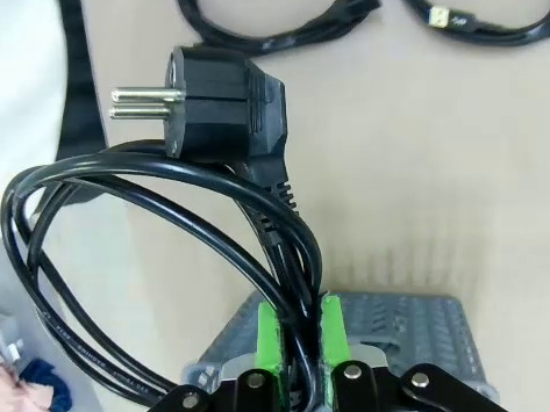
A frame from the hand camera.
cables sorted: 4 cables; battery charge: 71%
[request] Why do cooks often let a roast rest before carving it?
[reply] Resting helps the meat hold on to its juices when it is sliced.
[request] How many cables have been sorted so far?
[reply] 4 cables have been sorted so far.
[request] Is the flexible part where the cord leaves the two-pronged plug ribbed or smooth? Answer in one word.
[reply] Ribbed
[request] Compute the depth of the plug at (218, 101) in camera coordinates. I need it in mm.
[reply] 116 mm.
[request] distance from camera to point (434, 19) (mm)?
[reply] 255 mm.
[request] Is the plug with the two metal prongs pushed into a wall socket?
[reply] No, its metal prongs are out in the open.
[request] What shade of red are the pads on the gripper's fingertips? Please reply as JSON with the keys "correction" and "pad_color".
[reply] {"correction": "The pads on the gripper's fingertips are not red.", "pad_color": "bright green"}
